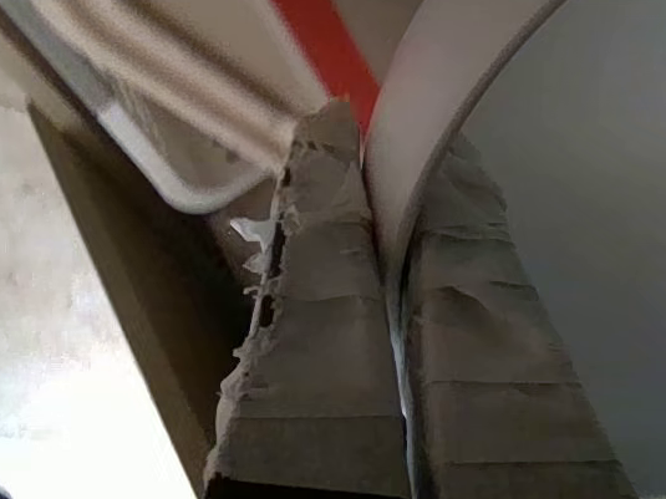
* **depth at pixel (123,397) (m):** 0.895
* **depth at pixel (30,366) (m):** 0.806
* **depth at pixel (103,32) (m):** 0.228
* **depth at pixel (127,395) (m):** 0.895
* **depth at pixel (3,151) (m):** 0.658
